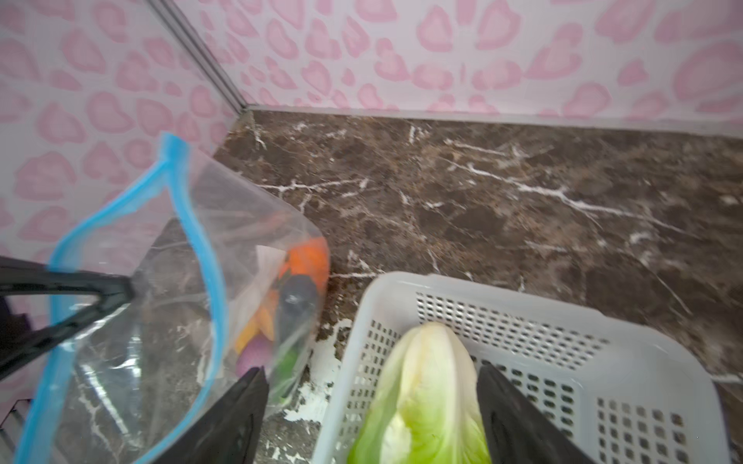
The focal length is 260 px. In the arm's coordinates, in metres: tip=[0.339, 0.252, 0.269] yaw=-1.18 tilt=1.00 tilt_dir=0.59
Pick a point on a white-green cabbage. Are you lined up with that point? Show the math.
White-green cabbage: at (424, 421)
Going straight down, the gripper lands at: (421, 383)
Error right in the image: about 0.000 m
Error up in the image: about -0.027 m
Image right, in the arm's axes = (cos(yaw), sin(yaw)) = (cos(-1.18), sin(-1.18)) = (0.381, -0.925)
Image up, in the arm's axes = (-sin(yaw), cos(yaw)) = (0.925, 0.381)
Move = error right * image right + error up * image up = 0.000 * (0.381, -0.925) + (-0.027) * (0.925, 0.381) = (-0.025, -0.010) m
New position = tip + move = (0.339, 0.252) + (-0.025, -0.010) = (0.314, 0.242) m
Length of the move = sqrt((-0.025)^2 + (-0.010)^2) = 0.027 m
Lined up (within 0.02 m)? 0.027 >= 0.02, so no
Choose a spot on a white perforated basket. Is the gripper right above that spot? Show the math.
White perforated basket: at (612, 381)
Going straight down, the gripper lands at: (421, 383)
Error right in the image: about 0.168 m
Error up in the image: about 0.000 m
Image right, in the arm's axes = (cos(yaw), sin(yaw)) = (cos(-1.18), sin(-1.18)) = (0.381, -0.925)
Image up, in the arm's axes = (-sin(yaw), cos(yaw)) = (0.925, 0.381)
Move = error right * image right + error up * image up = 0.168 * (0.381, -0.925) + 0.000 * (0.925, 0.381) = (0.064, -0.155) m
New position = tip + move = (0.339, 0.252) + (0.064, -0.155) = (0.403, 0.097) m
Length of the move = sqrt(0.064^2 + (-0.155)^2) = 0.168 m
Lined up (within 0.02 m)? 0.168 >= 0.02, so no
